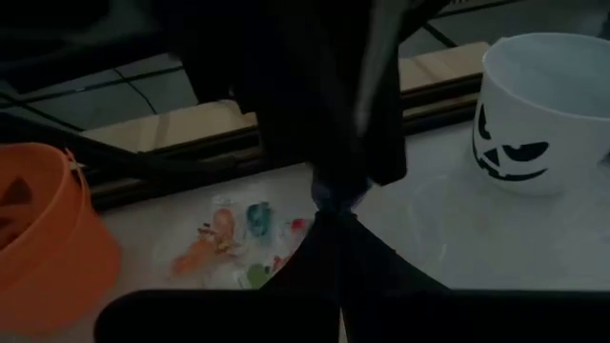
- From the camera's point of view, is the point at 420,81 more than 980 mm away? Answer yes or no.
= No
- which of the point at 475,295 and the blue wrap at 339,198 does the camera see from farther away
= blue wrap at 339,198
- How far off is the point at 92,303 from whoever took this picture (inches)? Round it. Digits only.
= 11
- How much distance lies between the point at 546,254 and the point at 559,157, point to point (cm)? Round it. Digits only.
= 9
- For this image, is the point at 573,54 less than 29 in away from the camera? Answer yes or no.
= Yes
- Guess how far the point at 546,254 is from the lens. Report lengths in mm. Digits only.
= 291
